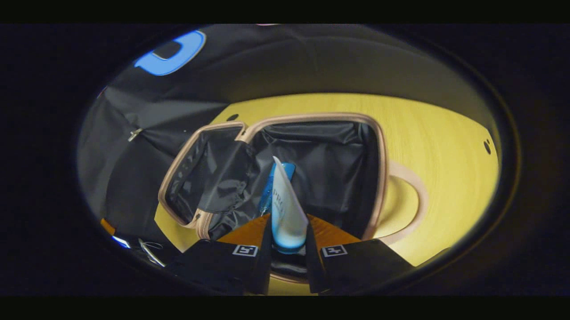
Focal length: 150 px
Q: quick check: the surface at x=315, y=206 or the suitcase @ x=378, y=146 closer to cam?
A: The suitcase @ x=378, y=146 is the nearer one.
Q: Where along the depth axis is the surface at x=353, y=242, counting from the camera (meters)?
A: It's about 0.073 m away.
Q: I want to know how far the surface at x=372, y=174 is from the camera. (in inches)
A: Depth: 5.7 in.
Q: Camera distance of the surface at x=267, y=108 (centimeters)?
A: 37.9 cm, roughly.
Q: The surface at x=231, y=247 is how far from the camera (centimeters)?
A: Around 6.9 cm.
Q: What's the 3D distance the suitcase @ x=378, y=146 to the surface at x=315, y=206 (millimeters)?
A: It's about 124 mm.
